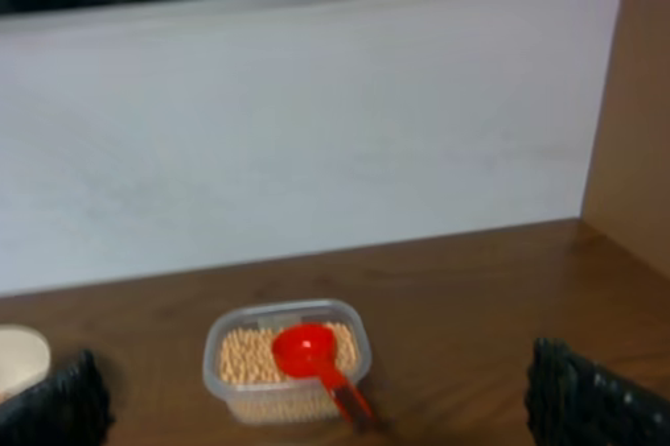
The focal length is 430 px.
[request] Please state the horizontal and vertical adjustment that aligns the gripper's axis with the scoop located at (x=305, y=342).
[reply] It's 3mm left and 211mm down.
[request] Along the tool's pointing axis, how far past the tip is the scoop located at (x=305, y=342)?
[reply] 283mm more.
